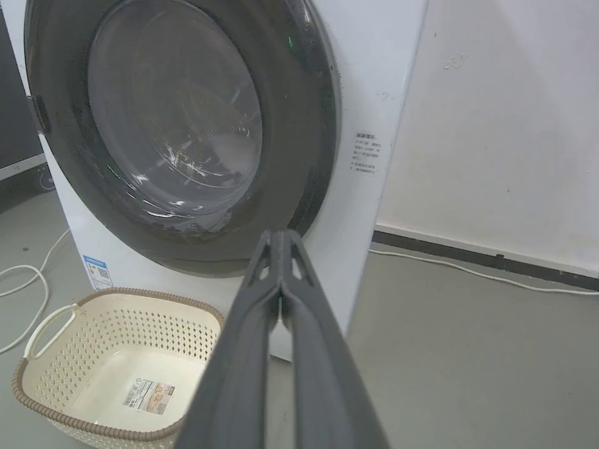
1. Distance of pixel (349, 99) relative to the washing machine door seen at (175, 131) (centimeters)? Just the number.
28.9
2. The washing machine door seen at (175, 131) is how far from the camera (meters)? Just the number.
0.477
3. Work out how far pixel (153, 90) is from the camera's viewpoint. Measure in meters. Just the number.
0.448
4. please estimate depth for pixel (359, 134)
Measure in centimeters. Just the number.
35.7
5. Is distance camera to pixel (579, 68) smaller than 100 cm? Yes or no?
Yes
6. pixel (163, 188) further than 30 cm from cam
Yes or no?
Yes
